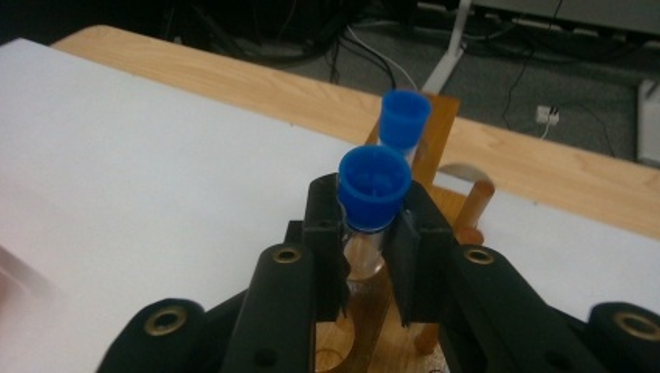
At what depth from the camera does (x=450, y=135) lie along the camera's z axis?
0.316 metres

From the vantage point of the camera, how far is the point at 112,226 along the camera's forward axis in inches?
9.27

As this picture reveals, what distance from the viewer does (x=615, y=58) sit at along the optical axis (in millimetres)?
1507

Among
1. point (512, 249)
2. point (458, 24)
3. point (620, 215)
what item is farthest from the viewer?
point (458, 24)

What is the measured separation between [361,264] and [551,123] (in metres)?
1.440

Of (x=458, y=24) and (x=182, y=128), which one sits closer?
(x=182, y=128)

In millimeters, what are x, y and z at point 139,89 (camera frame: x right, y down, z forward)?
(-195, -99, 345)

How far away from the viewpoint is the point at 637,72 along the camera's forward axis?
1.435m

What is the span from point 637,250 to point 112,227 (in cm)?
34.6

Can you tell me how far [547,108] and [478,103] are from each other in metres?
0.258

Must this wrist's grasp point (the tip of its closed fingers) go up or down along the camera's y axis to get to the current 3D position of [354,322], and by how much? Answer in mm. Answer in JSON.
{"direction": "down", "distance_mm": 30}

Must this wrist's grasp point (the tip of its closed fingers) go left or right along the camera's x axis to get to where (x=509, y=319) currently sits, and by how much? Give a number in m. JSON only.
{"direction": "right", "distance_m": 0.019}

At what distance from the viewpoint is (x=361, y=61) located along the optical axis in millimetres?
1569

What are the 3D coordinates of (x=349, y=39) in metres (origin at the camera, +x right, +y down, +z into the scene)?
(0.101, -0.741, 1.707)

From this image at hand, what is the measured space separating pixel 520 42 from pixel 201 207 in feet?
6.107

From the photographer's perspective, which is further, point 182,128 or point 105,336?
point 182,128

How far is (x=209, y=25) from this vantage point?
4.397 feet

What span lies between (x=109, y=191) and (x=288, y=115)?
171 mm

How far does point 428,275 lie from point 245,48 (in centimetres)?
154.1

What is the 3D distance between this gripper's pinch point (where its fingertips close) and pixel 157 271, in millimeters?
161

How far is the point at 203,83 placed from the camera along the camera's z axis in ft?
1.262

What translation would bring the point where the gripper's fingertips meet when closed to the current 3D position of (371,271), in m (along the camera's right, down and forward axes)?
(0.003, 0.018, -0.016)

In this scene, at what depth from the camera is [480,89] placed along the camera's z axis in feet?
4.589

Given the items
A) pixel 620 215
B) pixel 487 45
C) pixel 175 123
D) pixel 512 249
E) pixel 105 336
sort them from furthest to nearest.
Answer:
1. pixel 487 45
2. pixel 175 123
3. pixel 620 215
4. pixel 512 249
5. pixel 105 336

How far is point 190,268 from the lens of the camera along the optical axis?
213mm

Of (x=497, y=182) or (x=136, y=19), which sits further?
(x=136, y=19)

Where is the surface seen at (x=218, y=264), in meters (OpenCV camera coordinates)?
(-0.070, 0.050, 0.214)
